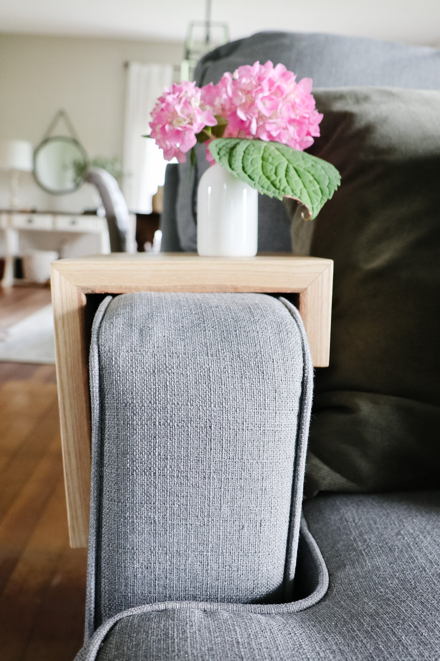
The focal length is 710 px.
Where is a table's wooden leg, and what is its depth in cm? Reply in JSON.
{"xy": [72, 400], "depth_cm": 53.9}
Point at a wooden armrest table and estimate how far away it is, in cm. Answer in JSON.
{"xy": [158, 280], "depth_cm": 54.7}
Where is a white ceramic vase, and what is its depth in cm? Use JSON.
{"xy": [226, 215], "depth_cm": 67.4}
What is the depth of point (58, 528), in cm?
94.6
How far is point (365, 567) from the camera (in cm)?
47.1
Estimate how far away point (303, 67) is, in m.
0.78
